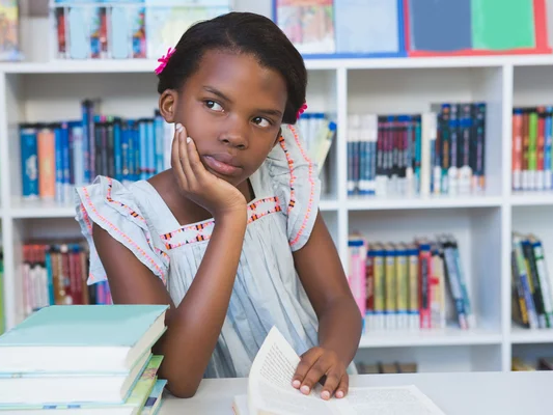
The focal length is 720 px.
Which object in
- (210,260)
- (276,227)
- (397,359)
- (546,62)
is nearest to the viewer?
(210,260)

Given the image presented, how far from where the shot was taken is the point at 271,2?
2281 mm

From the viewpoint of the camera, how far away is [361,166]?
2298 millimetres

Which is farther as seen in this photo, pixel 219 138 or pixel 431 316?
pixel 431 316

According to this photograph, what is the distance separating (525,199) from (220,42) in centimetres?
142

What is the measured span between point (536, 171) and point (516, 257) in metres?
0.29

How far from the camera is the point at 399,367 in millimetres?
2537

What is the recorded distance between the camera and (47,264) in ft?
7.41

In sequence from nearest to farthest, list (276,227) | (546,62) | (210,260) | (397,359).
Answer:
(210,260)
(276,227)
(546,62)
(397,359)

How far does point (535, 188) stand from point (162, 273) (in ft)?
5.28

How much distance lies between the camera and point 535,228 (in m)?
2.55

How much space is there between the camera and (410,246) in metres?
2.39

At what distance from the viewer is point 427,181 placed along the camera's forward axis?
7.61 feet

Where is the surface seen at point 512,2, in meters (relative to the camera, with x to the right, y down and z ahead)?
(0.74, -0.64, 2.25)

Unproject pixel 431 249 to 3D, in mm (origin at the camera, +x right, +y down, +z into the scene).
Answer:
(512, 139, 2373)

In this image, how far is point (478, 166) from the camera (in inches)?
92.3

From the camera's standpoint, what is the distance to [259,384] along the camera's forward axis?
2.67ft

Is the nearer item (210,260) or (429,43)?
(210,260)

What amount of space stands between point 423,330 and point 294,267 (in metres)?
1.15

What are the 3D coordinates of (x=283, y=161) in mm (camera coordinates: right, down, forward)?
(14, -88, 1368)

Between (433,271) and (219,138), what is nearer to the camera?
(219,138)

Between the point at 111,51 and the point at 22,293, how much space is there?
796 mm

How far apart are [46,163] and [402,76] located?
1.22 meters
